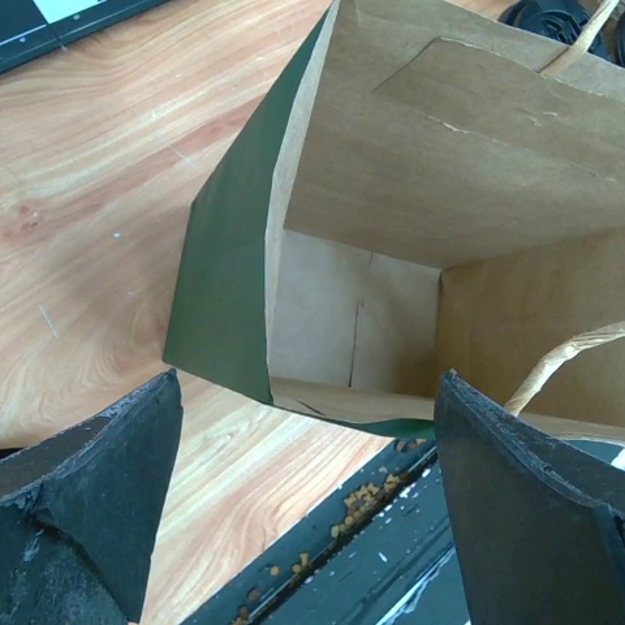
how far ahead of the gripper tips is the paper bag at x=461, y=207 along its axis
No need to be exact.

16 cm

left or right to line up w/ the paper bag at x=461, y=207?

Right

